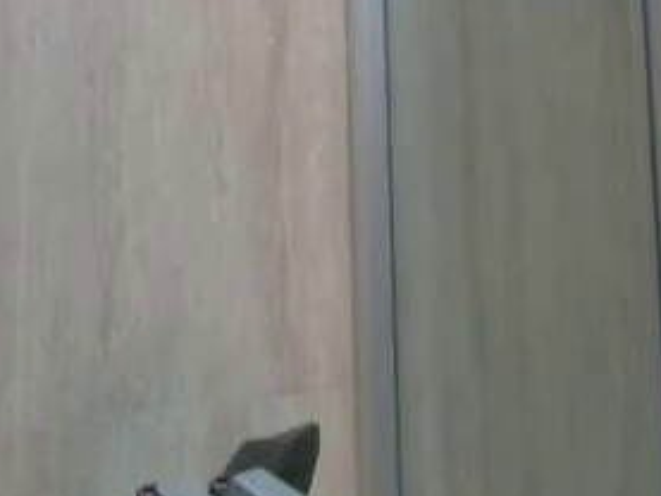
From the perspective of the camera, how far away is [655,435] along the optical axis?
0.509 metres

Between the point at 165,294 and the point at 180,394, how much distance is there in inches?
2.62

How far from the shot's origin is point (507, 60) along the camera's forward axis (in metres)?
0.646

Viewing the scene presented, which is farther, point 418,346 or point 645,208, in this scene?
point 418,346

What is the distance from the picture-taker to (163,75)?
2.379ft

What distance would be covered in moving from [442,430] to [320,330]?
140 millimetres

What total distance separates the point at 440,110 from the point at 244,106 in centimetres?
18.4

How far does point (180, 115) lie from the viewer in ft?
2.392

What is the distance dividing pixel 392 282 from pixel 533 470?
0.214 metres

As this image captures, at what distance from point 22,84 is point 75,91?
0.127ft

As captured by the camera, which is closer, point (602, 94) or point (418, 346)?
point (602, 94)

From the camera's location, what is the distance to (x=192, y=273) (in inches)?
28.55

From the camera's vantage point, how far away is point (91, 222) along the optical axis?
2.277 feet

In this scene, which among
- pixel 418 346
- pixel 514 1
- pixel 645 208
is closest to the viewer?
pixel 645 208

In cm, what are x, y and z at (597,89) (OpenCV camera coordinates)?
(19.8, -8.8, 55.4)

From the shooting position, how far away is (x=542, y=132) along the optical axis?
607mm

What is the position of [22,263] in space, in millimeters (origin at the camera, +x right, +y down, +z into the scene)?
(-239, 8, 672)

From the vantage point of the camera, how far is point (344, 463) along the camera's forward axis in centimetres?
77.3

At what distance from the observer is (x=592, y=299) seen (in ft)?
1.834

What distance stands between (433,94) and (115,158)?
0.284 metres

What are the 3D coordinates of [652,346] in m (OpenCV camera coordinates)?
(0.220, 0.052, 0.510)

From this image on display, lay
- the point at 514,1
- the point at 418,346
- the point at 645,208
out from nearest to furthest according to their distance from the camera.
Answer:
1. the point at 645,208
2. the point at 514,1
3. the point at 418,346

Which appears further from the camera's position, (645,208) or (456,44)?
(456,44)
